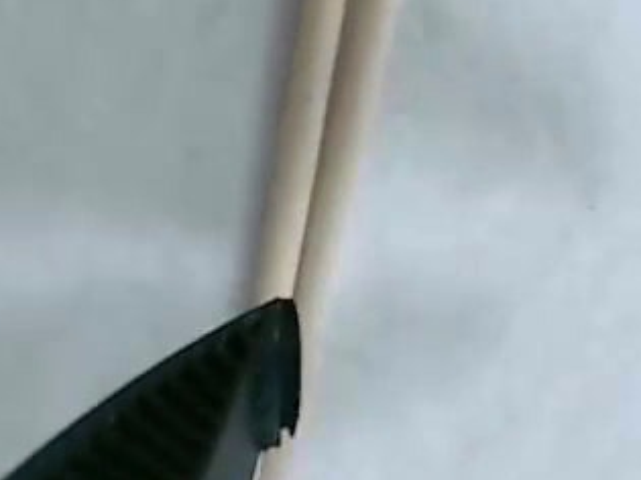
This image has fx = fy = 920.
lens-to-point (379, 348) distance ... 6.6 inches
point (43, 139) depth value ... 5.7 inches
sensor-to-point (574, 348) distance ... 6.9 inches
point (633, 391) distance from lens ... 7.1 inches
